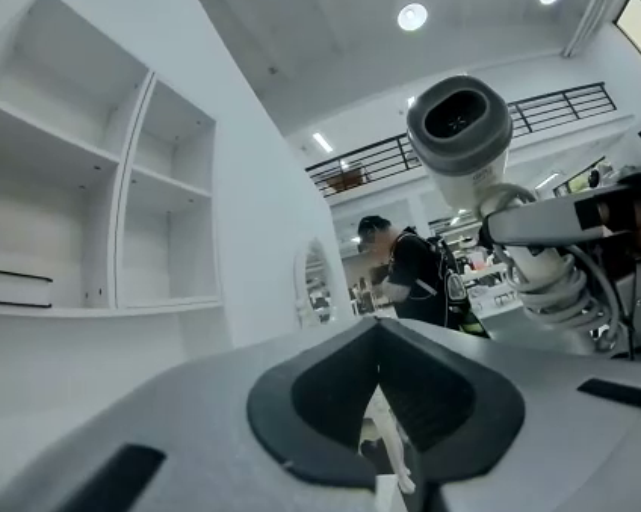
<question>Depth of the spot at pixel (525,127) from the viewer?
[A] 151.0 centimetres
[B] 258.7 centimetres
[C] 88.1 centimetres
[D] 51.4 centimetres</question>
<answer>B</answer>
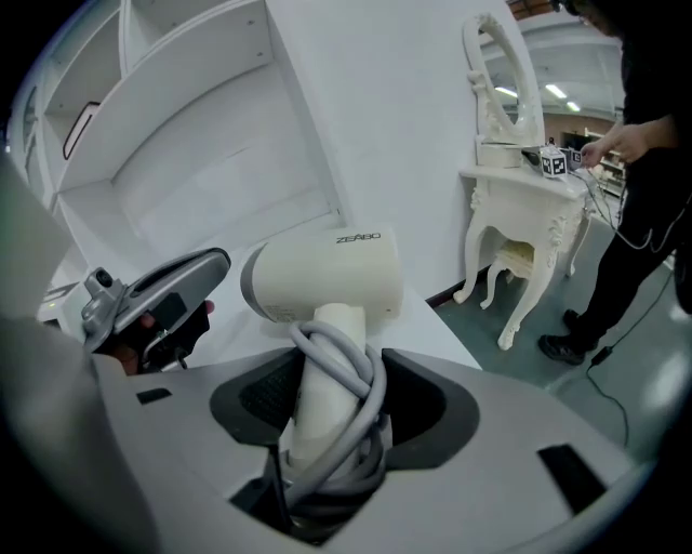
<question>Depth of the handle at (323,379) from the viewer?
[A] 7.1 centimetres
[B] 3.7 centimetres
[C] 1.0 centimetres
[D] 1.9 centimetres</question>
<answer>A</answer>
